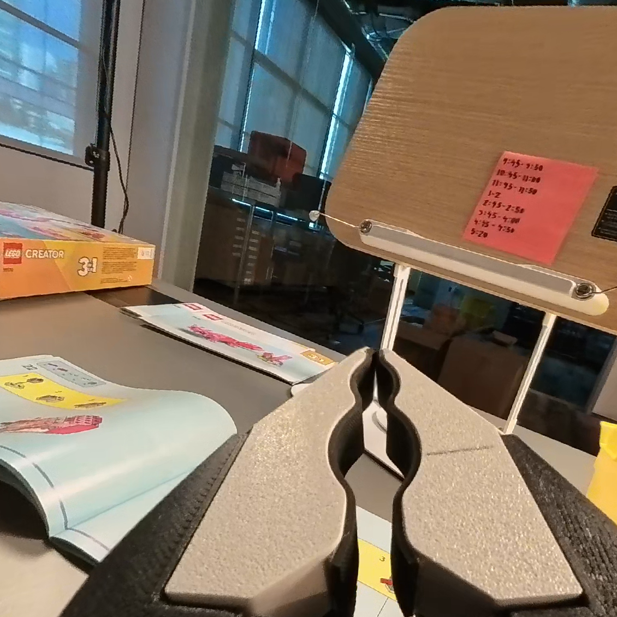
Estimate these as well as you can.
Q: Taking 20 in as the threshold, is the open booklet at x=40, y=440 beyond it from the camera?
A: Nope.
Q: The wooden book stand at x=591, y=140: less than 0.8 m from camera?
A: Yep.
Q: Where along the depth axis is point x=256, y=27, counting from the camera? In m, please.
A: 4.571 m.
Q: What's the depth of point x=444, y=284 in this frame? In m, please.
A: 4.774 m.
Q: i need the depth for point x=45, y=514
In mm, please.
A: 195 mm.
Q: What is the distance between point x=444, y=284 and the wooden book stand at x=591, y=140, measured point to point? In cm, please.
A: 462.8 cm.
